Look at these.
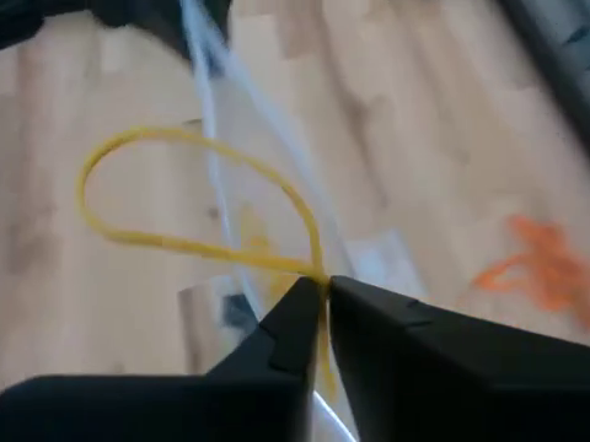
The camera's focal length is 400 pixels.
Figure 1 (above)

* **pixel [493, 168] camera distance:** 0.346 metres
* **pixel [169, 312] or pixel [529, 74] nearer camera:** pixel [169, 312]
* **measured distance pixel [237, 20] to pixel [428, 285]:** 0.323 metres
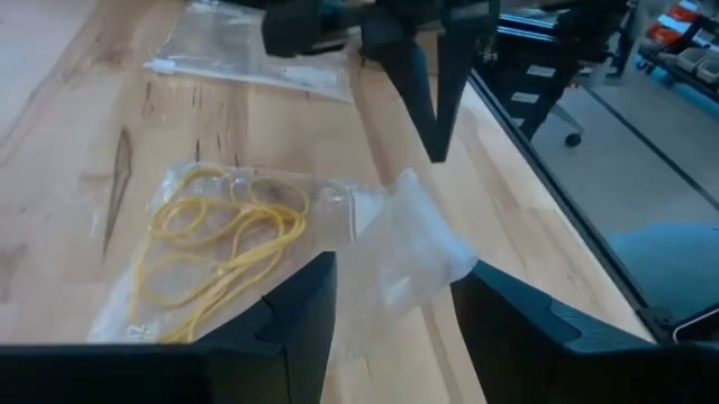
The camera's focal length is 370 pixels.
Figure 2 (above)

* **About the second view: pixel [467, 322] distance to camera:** 0.090 metres
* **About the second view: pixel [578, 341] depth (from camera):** 0.057 metres
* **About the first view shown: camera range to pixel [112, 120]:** 0.363 metres
